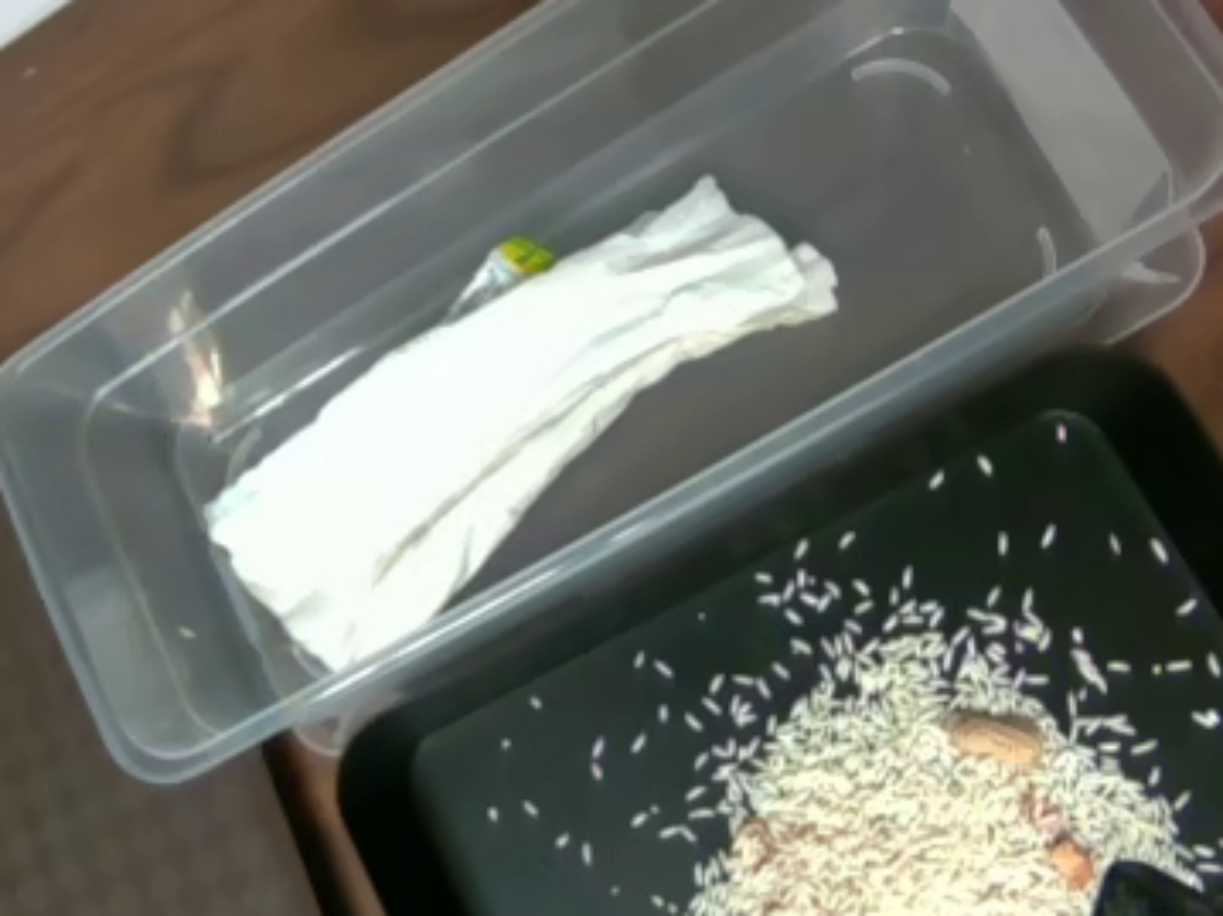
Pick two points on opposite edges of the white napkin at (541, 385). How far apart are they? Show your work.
Actual size ≈ 19.6 cm
Edges: (260, 599), (759, 220)
Size in pixels = √((759 - 260)² + (599 - 220)²) = 627 px
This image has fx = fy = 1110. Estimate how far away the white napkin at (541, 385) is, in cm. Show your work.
Distance = focal length · actual size / size in pixels = 1110 · 19.6 / 627 = 34.7 cm
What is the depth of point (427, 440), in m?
0.343
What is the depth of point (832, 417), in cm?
26.2
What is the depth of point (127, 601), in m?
0.322
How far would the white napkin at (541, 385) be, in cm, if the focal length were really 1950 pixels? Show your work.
Distance = focal length · actual size / size in pixels = 1950 · 19.6 / 627 = 61.0 cm
